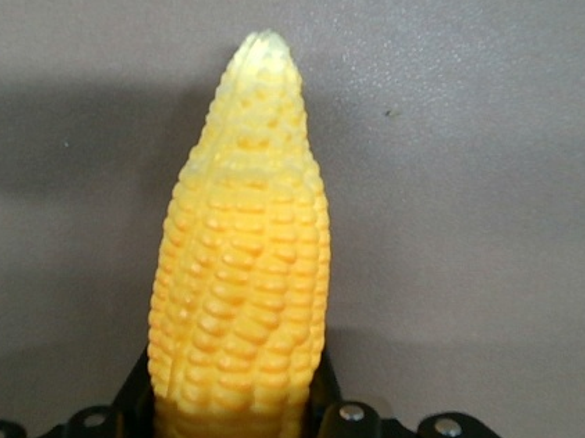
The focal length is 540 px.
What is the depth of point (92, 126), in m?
0.147
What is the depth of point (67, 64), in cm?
14.4
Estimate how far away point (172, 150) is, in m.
0.148
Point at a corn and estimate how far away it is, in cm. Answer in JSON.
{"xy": [239, 293], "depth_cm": 11.9}
